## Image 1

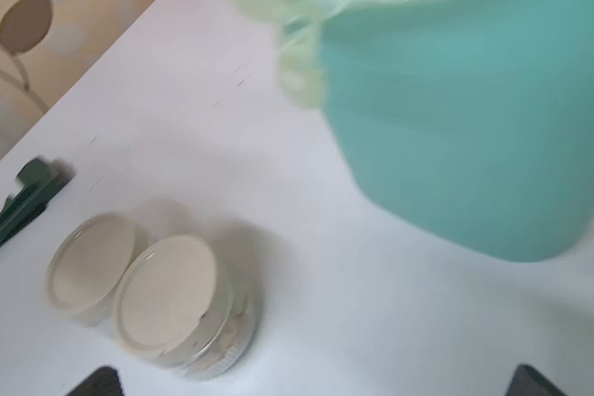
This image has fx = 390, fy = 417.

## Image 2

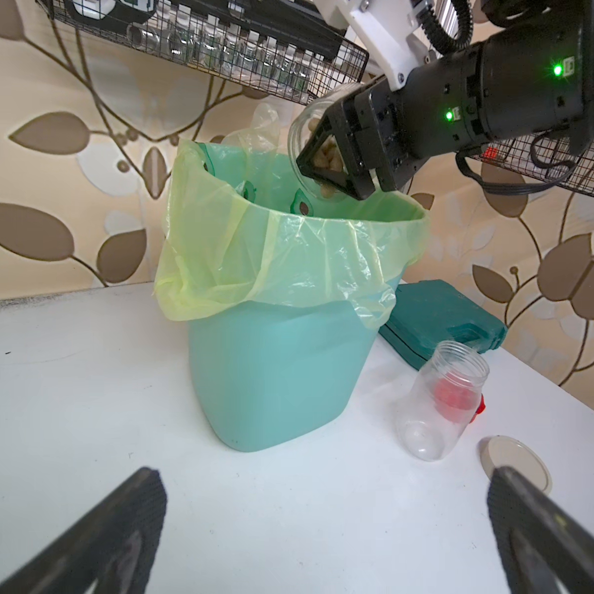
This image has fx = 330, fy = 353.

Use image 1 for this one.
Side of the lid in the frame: left.
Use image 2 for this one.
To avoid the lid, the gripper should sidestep left.
